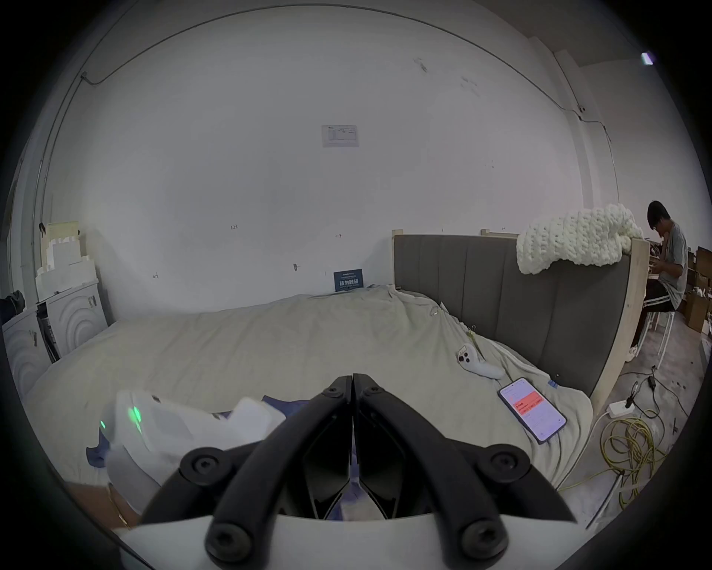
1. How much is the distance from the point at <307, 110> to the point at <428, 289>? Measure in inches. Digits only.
49.7
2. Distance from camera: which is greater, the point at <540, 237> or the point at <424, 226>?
point at <424, 226>
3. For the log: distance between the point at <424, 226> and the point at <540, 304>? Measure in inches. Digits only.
42.7
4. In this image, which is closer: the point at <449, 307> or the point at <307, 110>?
point at <449, 307>
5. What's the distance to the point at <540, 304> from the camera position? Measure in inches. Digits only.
13.9
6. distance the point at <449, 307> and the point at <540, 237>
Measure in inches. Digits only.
18.5
